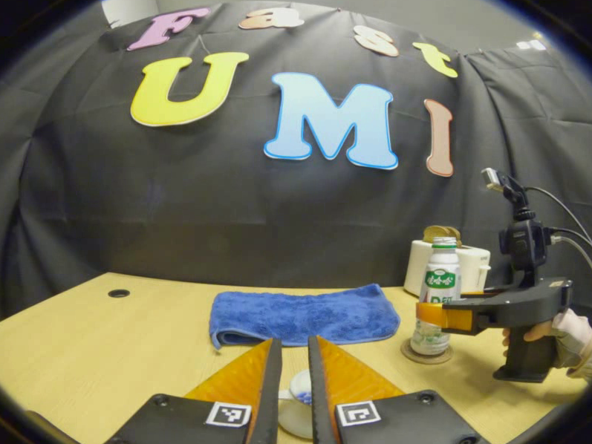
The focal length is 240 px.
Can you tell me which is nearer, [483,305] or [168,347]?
[483,305]

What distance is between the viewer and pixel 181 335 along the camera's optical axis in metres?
0.327

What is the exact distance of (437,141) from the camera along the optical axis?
2.209 ft

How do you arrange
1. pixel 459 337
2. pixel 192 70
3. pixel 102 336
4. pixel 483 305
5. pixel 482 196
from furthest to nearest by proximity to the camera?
pixel 482 196
pixel 192 70
pixel 459 337
pixel 102 336
pixel 483 305

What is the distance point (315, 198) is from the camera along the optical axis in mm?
643

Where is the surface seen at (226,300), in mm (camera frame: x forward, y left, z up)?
(453, 147, -186)

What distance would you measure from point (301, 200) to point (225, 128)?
0.327 meters

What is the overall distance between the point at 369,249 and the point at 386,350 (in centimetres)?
39.4

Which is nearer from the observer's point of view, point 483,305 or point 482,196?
point 483,305

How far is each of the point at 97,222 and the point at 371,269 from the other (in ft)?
2.882

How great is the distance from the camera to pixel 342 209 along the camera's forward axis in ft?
2.141

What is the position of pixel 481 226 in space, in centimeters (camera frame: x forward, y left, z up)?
(70.2, -71.7, -0.7)

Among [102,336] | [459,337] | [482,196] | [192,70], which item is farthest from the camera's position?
[482,196]

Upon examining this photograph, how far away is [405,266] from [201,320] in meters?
0.615

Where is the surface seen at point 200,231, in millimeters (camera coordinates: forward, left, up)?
(614, 263, -27)

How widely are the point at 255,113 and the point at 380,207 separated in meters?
0.483

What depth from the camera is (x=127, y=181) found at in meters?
0.557

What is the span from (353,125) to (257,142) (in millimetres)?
294

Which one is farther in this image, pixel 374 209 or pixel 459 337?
pixel 374 209

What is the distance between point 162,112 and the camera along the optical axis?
0.548 meters

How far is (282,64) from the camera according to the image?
621 mm

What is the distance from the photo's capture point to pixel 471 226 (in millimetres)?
698

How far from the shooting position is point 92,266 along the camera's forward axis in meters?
0.562
